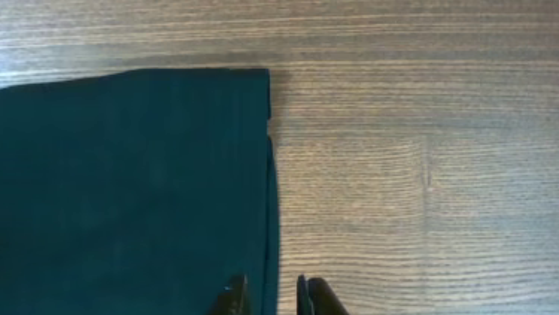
How far apart, point to point, are the surface at <444, 42> and the surface at <380, 118>?
(a) 4.8 inches (b) 2.3 inches (c) 10.1 inches (d) 1.1 inches
b

How far apart, point to point, are the surface at <370, 130> and the surface at <146, 61>?
(a) 1.2 inches (b) 5.3 inches (c) 2.5 inches
b

How far apart, point to point, are the surface at <477, 193> and the surface at <69, 254>?
(a) 9.4 inches (b) 15.6 inches
a

distance camera the surface at <477, 193>
(a) 20.4 inches (b) 11.2 inches
b

please estimate depth for the surface at <146, 61>
(a) 23.5 inches (b) 10.8 inches
b

What is the depth value of the surface at <272, 60>?
(a) 50.8 inches (b) 23.5 inches (c) 109.7 inches (d) 10.9 inches
d

what is distance of the surface at <444, 42> to the camera
(a) 10.9 inches (b) 3.6 inches (c) 19.0 inches (d) 6.2 inches
a

Please tell me the depth of the surface at <380, 118> as seen from the camera.
(a) 6.4 inches (b) 11.0 inches
b

